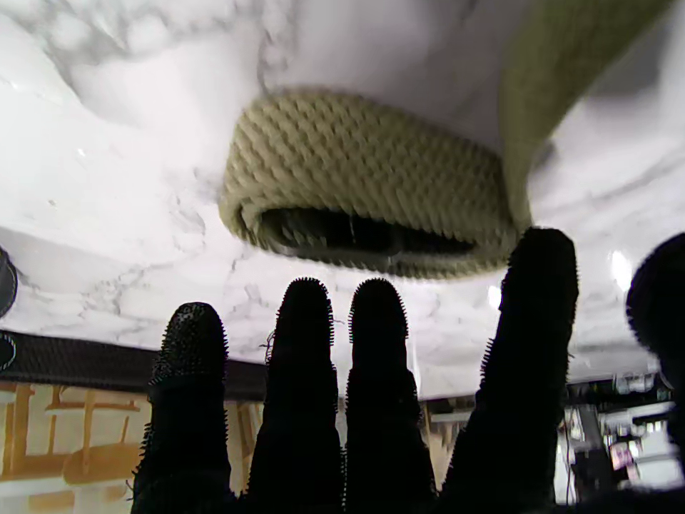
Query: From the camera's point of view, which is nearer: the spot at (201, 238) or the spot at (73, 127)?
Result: The spot at (73, 127)
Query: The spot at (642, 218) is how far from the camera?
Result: Roughly 18.1 cm
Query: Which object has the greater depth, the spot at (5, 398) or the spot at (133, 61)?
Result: The spot at (5, 398)
